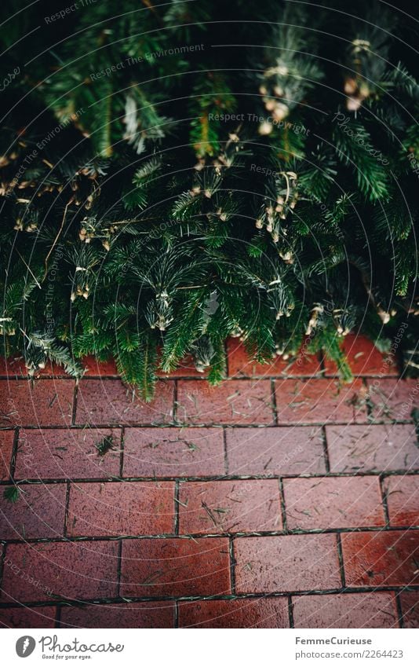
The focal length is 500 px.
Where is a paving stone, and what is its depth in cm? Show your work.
Pixel: (119, 615)
Edge pixels: (60, 617), (173, 613)
Size in pixels = √((173 − 60)² + (617 − 613)²) = 113 px
Physical size ≈ 20.0 cm
Depth = focal length × physical size ÷ size in pixels = 500 × 20.0 ÷ 113 = 88.5 cm
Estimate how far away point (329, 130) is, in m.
0.732
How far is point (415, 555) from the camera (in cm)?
95.2
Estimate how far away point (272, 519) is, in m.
0.957
